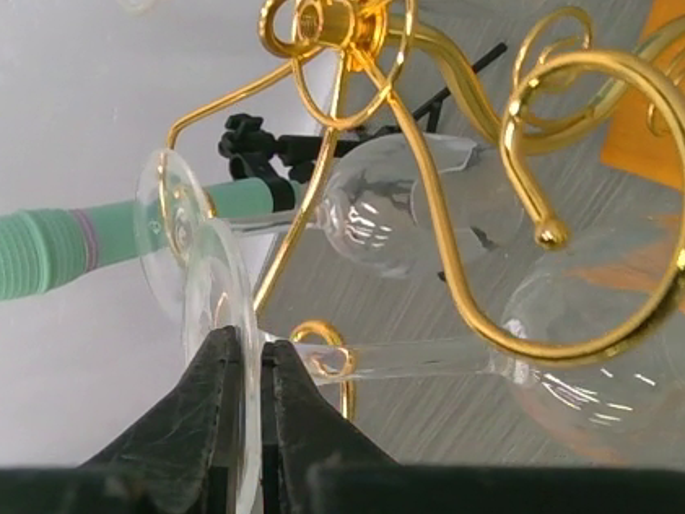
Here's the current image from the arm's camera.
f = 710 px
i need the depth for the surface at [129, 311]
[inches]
approx. 32.3 in
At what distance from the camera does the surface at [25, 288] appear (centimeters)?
approx. 33.9 cm
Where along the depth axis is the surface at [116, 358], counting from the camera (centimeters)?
approx. 86.3 cm
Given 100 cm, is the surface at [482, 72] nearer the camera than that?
yes
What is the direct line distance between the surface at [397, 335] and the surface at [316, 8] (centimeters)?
approx. 50.0 cm
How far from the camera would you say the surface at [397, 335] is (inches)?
approx. 26.5 in
